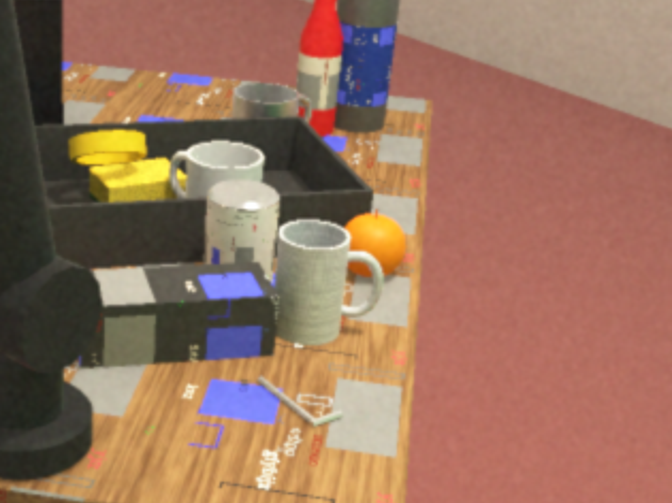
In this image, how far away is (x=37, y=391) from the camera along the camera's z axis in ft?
2.988

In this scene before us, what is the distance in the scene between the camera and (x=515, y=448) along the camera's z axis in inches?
86.38

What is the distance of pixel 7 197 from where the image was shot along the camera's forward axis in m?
0.821

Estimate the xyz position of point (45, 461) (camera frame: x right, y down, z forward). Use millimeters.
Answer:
(-229, 166, 912)

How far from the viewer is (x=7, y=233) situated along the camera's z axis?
83.6 cm

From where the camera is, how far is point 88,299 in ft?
2.966

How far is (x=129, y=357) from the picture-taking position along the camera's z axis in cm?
108.9

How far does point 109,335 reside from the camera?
1.073 metres

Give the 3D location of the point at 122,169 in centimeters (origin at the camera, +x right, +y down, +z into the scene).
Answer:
(-26.0, -10.0, 143.2)

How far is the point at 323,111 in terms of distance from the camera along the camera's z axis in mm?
1714

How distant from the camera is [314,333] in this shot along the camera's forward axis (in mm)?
1161

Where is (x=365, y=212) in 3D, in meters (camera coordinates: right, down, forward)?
(0.032, -0.044, 1.358)
